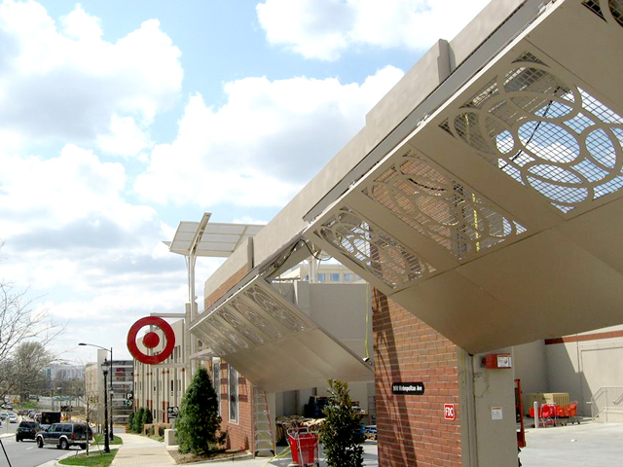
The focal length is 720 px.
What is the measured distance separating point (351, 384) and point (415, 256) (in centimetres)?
2669

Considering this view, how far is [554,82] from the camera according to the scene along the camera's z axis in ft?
16.1

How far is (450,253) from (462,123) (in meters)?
2.18

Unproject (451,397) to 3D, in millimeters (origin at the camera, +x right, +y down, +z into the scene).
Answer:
(1857, 2180, 9523)

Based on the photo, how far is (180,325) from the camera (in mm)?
50062

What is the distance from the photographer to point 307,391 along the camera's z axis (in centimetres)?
3628

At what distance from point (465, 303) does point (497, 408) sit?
6.80ft

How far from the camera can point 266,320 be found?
643 inches

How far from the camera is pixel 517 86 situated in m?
5.24

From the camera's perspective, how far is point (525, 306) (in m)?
7.56

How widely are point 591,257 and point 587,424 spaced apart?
28229mm

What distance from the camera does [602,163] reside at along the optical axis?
16.9 ft

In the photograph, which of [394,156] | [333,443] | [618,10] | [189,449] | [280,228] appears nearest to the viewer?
[618,10]

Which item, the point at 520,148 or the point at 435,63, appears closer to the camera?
the point at 520,148

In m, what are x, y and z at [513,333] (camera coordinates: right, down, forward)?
(2.30, 1.13, 8.15)

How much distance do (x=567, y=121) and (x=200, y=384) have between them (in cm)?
2358

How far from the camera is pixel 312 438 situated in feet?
56.3

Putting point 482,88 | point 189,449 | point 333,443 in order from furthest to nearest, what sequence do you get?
point 189,449 → point 333,443 → point 482,88

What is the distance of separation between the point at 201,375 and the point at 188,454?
2.95m

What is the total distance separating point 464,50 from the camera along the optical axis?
9.20 m

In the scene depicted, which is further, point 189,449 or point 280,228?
point 189,449

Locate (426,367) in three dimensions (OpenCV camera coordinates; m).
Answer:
(1.65, 1.91, 10.23)

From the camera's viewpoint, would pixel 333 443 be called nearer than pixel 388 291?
No
